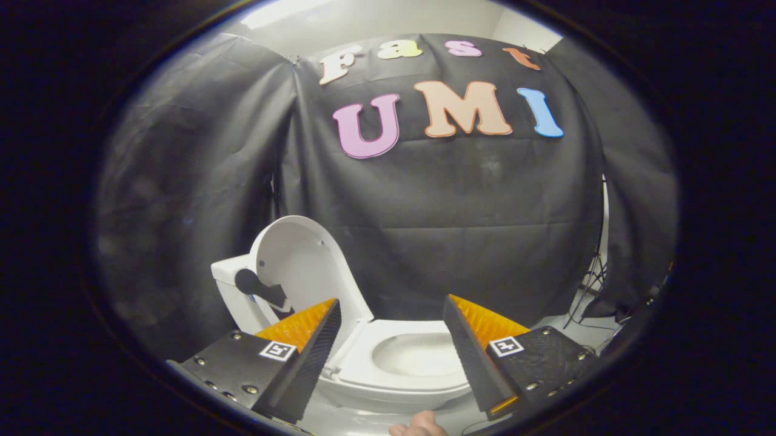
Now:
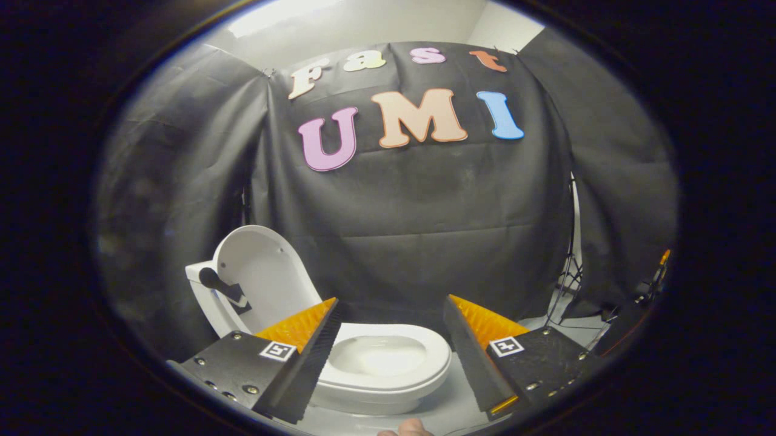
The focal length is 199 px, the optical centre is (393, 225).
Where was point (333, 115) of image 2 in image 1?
[372, 101]
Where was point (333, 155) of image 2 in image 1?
[373, 142]
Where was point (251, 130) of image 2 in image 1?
[281, 115]
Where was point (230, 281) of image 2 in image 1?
[269, 281]
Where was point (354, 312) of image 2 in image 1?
[388, 309]
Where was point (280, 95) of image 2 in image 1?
[309, 81]
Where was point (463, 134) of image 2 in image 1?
[508, 129]
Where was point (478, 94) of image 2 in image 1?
[518, 90]
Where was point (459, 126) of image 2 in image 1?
[504, 120]
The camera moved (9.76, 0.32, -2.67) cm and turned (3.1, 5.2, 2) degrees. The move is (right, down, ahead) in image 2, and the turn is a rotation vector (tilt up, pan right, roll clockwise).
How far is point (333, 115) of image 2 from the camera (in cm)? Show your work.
Same point in image 1: (372, 101)
Lens distortion: too large to triangulate
Depth by eye ≈ 77.2 cm
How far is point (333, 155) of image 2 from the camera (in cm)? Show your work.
Same point in image 1: (373, 142)
Lens distortion: too large to triangulate
Depth by eye ≈ 80.7 cm
